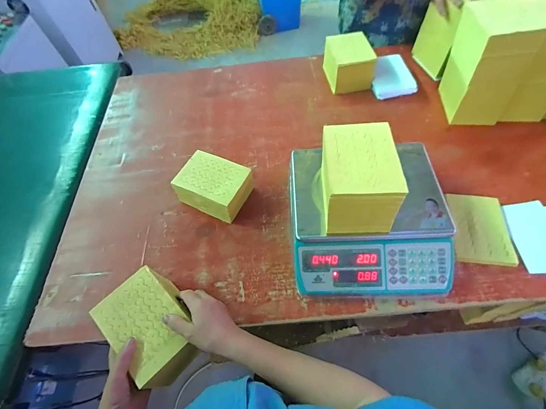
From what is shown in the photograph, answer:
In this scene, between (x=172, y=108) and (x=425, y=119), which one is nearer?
(x=425, y=119)

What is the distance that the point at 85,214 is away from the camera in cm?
72.1

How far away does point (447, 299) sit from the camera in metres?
0.533

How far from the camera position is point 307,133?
2.620 ft

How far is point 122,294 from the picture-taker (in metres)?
0.484

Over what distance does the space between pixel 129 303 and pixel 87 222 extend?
0.353 meters

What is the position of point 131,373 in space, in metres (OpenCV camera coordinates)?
(-0.222, 0.265, 0.429)

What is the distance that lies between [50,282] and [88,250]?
0.325 feet

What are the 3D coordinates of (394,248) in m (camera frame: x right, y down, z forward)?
(0.232, 0.084, 0.523)

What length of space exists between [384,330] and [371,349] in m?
0.333

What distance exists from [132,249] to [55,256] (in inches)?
7.44

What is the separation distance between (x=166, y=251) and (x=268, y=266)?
0.807ft

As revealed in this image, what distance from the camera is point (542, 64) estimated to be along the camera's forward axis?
638 millimetres

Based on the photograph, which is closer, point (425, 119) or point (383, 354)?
point (425, 119)

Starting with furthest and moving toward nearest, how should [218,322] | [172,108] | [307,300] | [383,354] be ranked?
[383,354]
[172,108]
[307,300]
[218,322]

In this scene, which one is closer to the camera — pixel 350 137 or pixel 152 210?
pixel 350 137

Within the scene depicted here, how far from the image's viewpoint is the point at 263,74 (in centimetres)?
94.8

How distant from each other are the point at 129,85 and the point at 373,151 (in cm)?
95.5

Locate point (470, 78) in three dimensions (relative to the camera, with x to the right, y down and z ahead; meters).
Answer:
(0.490, -0.314, 0.678)

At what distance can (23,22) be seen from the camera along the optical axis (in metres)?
1.626

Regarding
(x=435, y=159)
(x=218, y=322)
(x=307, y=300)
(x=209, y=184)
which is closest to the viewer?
(x=218, y=322)

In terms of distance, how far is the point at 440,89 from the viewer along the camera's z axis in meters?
0.840

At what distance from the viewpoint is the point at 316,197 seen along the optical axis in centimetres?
58.7
